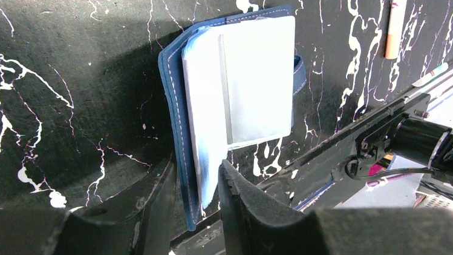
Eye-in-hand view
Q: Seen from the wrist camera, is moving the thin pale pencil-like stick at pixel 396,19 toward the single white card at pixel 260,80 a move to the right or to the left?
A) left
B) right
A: A) left
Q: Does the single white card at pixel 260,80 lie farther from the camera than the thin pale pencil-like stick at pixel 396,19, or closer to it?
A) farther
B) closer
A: B) closer
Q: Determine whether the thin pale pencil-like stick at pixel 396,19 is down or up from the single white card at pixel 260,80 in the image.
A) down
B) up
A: B) up
